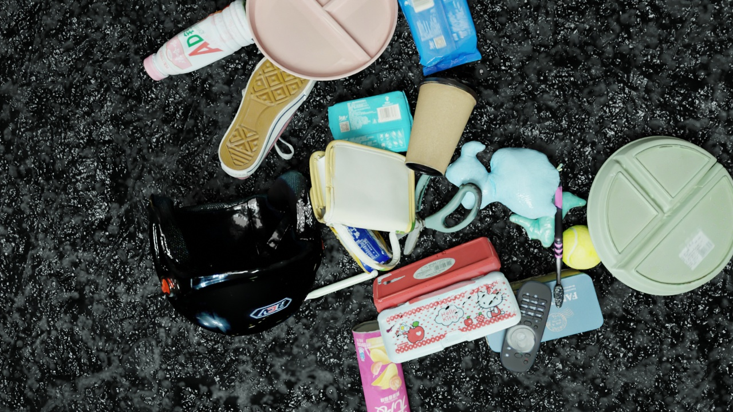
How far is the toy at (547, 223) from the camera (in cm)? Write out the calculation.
Edge pixels: (568, 192), (529, 238)
True size across the view ≈ 9.2 cm
Size in the image = √((568 - 529)² + (238 - 192)²) = 60 px
Focal length ≈ 530 px
Depth = focal length × true size / size in the image = 530 × 9.2 / 60 = 81.3 cm
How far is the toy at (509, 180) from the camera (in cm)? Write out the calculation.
Edge pixels: (448, 167), (556, 189)
True size across the view ≈ 16.6 cm
Size in the image = √((556 - 448)² + (189 - 167)²) = 110 px
Depth = focal length × true size / size in the image = 530 × 16.6 / 110 = 80.0 cm
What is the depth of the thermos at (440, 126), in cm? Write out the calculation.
Edge pixels: (454, 79), (413, 170)
True size across the view ≈ 14.6 cm
Size in the image = √((454 - 413)² + (170 - 79)²) = 100 px
Depth = focal length × true size / size in the image = 530 × 14.6 / 100 = 77.4 cm
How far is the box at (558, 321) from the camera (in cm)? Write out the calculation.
Edge pixels: (485, 337), (601, 309)
True size across the view ≈ 17.9 cm
Size in the image = √((601 - 485)² + (337 - 309)²) = 119 px
Depth = focal length × true size / size in the image = 530 × 17.9 / 119 = 79.7 cm
